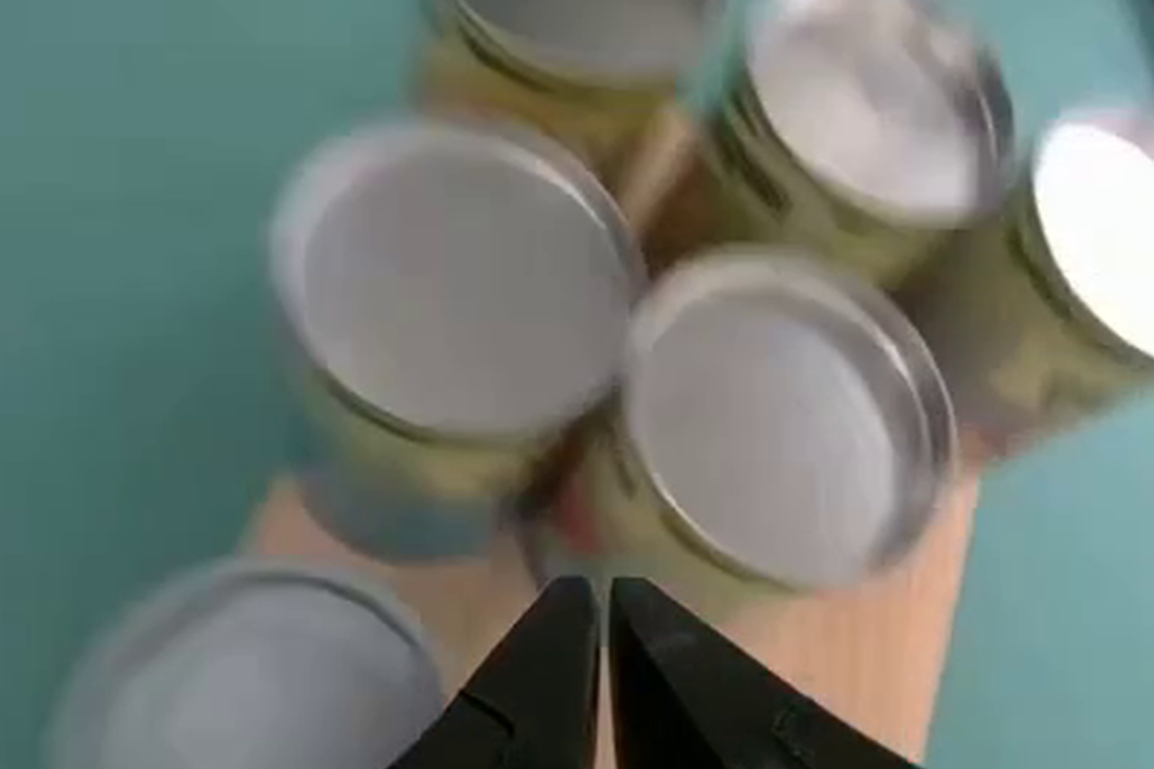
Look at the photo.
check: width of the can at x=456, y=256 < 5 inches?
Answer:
yes
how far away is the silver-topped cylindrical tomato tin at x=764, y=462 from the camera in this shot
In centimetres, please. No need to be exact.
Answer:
17 centimetres
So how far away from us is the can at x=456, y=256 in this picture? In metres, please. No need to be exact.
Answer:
0.17 metres
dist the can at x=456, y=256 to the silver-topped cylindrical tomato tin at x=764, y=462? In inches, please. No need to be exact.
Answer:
3 inches
